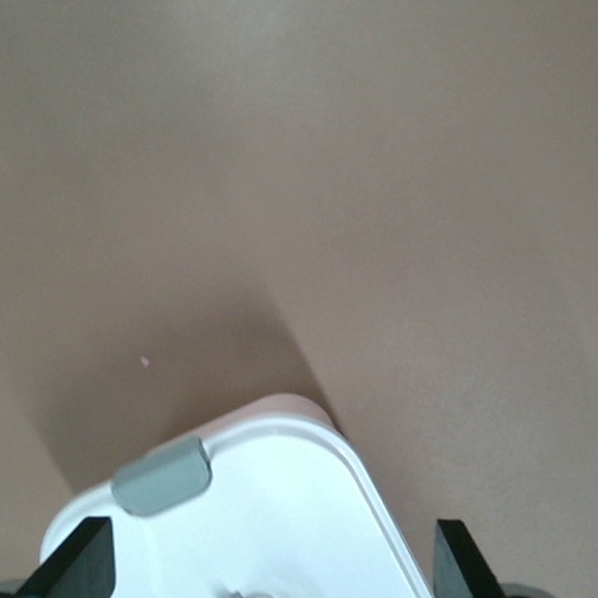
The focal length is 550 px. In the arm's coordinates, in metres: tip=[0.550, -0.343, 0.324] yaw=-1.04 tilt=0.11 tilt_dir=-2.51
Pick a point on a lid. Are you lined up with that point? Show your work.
Lid: at (265, 560)
Where the gripper would land: (293, 340)
Error right in the image ≈ -0.018 m
Error up in the image ≈ -0.120 m
Image right, in the arm's axes = (cos(yaw), sin(yaw)) = (cos(-1.04), sin(-1.04)) = (0.506, -0.862)
Image up, in the arm's axes = (-sin(yaw), cos(yaw)) = (0.862, 0.506)
Move = error right × image right + error up × image up = -0.018 × (0.506, -0.862) + (-0.120) × (0.862, 0.506) = (-0.113, -0.045) m
Goal = tip + move = (0.550, -0.343) + (-0.113, -0.045) = (0.437, -0.388) m
Length of the move = √((-0.113)² + (-0.045)²) = 0.122 m
Lined up (within 0.02 m)? 0.122 ≥ 0.02, so no
